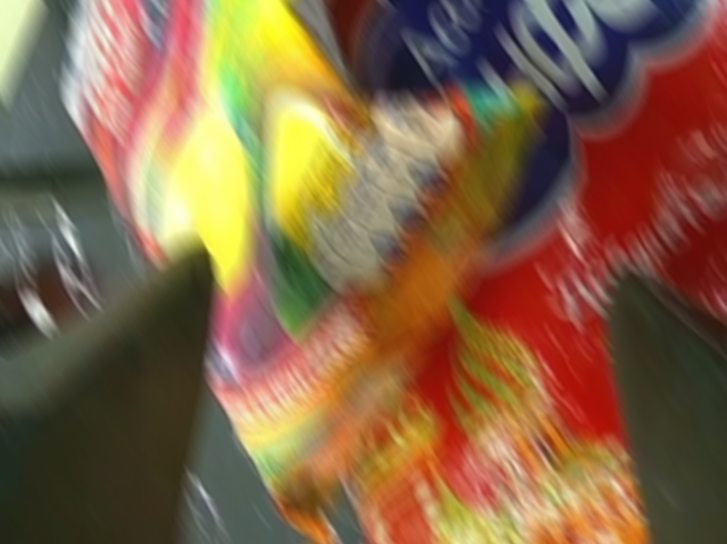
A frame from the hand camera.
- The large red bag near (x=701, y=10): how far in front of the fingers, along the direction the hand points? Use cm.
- 2.5cm along the approach axis.
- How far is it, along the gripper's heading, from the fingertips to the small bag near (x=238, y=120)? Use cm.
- The small bag near (x=238, y=120): 2.0cm.
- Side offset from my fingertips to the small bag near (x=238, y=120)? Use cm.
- For the small bag near (x=238, y=120): 2.7cm to the left.
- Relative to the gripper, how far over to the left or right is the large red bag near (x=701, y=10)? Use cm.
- Approximately 4.6cm to the right.
